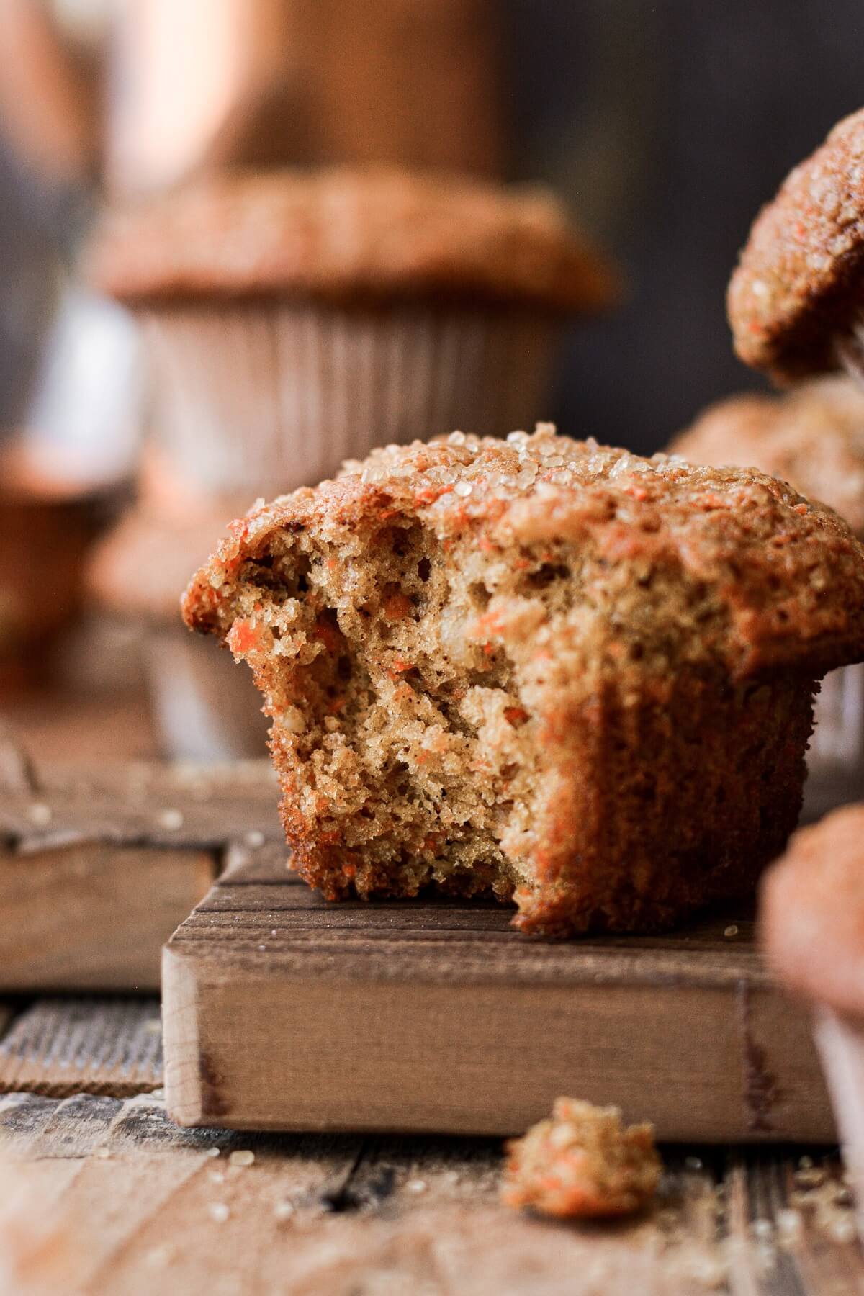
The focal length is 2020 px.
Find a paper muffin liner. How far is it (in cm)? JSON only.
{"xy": [335, 384], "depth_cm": 32.5}
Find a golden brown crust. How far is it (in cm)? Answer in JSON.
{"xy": [350, 243], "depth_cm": 30.9}
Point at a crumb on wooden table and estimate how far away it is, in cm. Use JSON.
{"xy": [582, 1164], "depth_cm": 19.4}
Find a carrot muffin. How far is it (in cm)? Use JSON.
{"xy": [343, 312], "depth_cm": 31.5}
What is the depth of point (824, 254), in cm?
21.6
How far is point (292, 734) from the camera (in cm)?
21.6
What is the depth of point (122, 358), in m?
0.417
